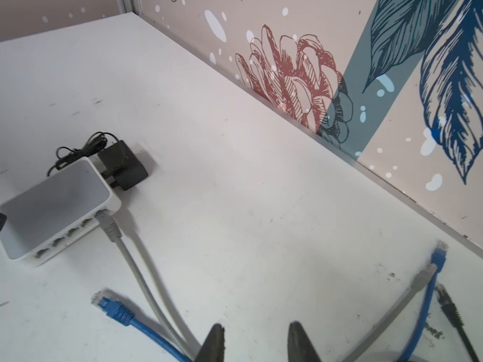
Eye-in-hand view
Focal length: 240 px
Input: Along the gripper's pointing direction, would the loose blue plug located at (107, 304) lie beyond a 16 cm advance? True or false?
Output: False.
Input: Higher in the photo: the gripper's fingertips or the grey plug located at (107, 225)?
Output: In the photo, the grey plug located at (107, 225) appears higher than the gripper's fingertips.
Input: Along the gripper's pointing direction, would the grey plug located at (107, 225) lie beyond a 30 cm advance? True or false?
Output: False.
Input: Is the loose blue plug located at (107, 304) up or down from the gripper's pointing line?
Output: To aim directly at the loose blue plug located at (107, 304), the end effector must shift, in its own frame, down.
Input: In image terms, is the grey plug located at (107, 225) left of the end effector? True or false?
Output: True.
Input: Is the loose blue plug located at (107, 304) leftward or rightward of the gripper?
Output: To bring the tool in line with the loose blue plug located at (107, 304), nudge it left.
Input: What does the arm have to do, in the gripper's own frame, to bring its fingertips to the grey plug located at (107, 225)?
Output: In the end effector's own frame, reaching the grey plug located at (107, 225) takes a move of 15.3 cm left, 4.6 cm down and 14.7 cm forward.
